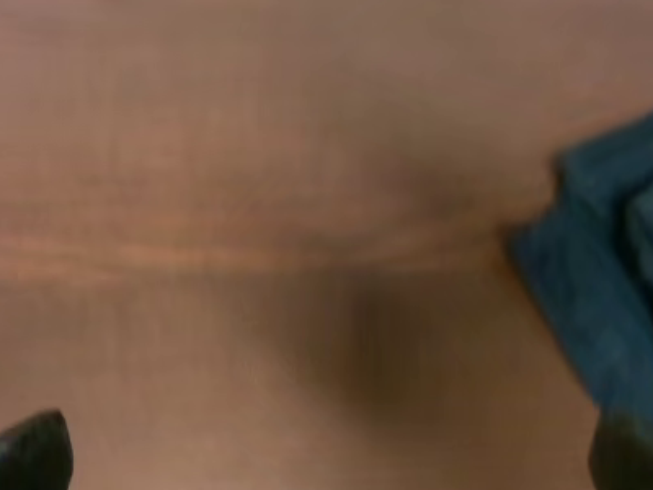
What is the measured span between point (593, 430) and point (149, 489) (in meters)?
0.231

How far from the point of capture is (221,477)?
261 millimetres

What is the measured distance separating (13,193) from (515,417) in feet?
1.074

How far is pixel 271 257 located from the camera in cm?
31.8

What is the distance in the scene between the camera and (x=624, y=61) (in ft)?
1.312

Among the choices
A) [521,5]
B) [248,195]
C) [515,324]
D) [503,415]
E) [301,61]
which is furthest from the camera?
[521,5]

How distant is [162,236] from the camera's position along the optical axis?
12.71 inches

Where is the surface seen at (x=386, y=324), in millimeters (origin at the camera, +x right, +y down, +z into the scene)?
(34, 45, 300)

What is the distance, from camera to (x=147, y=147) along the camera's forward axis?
35.2 centimetres

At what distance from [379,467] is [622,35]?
374 millimetres

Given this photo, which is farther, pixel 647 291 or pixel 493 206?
pixel 493 206

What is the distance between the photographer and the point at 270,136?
0.359 metres

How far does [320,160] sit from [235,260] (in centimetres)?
8.9

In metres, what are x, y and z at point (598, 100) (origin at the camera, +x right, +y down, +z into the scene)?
(0.196, -0.104, 0.381)

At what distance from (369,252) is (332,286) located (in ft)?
0.105

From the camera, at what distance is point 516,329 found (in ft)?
0.987

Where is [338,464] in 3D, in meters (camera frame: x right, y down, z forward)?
(0.006, 0.111, 0.265)

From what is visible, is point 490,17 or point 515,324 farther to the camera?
point 490,17

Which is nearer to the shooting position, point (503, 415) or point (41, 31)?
point (503, 415)

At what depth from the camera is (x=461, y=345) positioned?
0.295m

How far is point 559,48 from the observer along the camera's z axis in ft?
1.328

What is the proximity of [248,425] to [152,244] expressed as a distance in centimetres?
12.3

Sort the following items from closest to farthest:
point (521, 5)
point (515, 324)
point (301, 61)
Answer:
point (515, 324) < point (301, 61) < point (521, 5)
